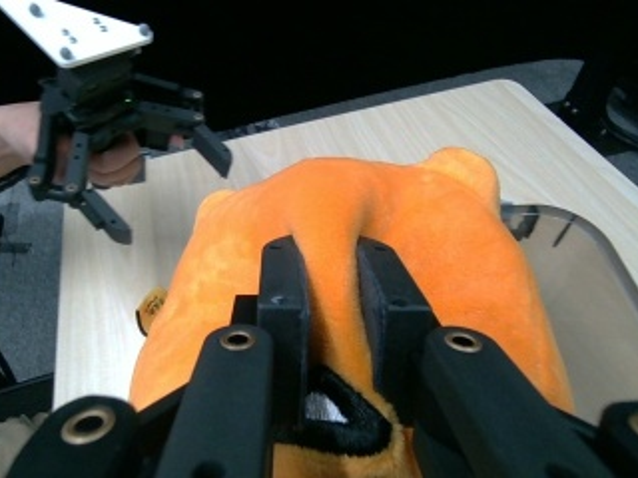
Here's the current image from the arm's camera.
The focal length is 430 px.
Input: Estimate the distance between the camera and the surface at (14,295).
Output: 1.168 meters
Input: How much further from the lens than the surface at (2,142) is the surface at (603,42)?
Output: 1.061 meters
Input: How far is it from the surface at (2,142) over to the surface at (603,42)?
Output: 1.630 meters
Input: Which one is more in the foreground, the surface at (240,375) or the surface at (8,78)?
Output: The surface at (240,375)
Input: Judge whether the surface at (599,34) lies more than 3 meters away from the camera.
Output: No
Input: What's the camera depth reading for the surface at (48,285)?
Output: 1.188 meters
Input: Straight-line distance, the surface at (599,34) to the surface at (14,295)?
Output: 1.919 meters
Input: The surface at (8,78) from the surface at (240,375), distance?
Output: 1.206 meters
